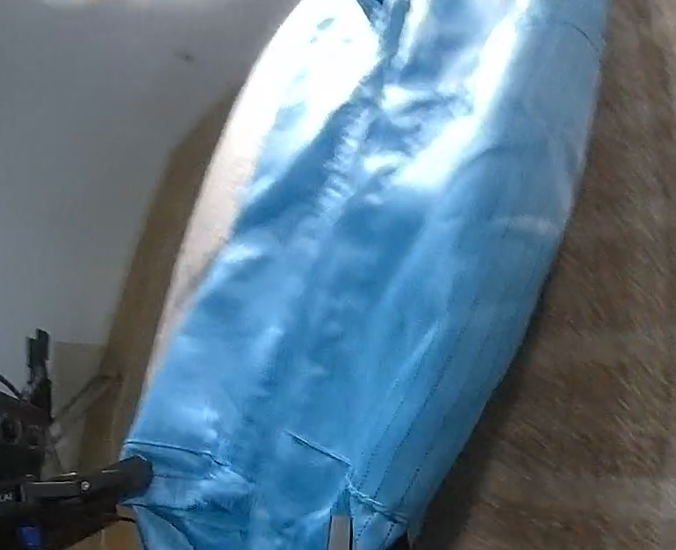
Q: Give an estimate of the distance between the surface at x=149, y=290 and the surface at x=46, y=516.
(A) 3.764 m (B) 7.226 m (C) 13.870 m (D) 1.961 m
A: D
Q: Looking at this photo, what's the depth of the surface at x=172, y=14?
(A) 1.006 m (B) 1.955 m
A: B
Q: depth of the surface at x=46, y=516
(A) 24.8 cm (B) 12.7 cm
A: A
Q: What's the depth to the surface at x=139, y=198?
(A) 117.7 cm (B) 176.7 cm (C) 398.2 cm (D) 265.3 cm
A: D
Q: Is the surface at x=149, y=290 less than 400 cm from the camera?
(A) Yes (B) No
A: A
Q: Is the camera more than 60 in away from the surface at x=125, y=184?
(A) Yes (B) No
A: A
